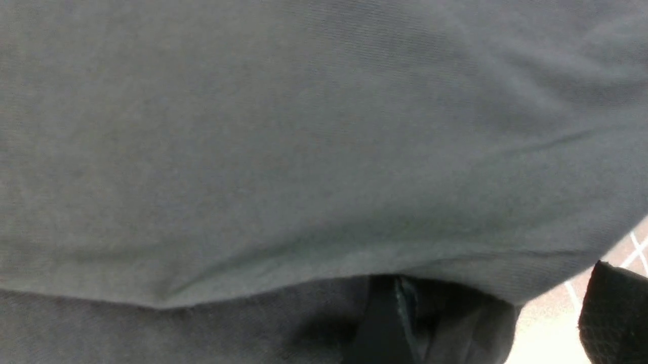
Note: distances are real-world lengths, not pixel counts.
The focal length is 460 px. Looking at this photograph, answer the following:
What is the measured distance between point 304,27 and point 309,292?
0.252 feet

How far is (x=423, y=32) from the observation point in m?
0.145

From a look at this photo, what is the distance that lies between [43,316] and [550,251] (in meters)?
0.133

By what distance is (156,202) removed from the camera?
4.53 inches

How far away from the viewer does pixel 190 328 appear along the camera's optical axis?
114mm

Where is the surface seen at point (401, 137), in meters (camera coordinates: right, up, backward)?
(0.023, 0.015, -0.138)

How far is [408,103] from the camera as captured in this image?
14.1 cm

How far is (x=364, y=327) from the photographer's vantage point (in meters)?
0.089

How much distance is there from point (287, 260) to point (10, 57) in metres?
0.084

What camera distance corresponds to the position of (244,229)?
4.78 inches

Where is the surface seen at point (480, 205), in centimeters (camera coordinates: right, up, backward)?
(4.6, -0.5, -13.7)

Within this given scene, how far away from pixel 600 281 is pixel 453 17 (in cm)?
9.0

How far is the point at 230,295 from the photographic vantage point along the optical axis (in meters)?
0.117

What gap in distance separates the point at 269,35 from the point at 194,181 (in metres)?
0.047

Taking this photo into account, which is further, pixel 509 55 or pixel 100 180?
pixel 509 55

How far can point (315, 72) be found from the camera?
134 mm

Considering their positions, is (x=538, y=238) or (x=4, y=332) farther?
(x=538, y=238)

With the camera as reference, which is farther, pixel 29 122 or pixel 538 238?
pixel 538 238

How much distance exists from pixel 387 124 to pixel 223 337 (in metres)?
0.076

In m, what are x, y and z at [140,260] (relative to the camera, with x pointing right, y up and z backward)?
(-0.045, -0.018, -0.112)

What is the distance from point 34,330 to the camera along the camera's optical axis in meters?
0.102
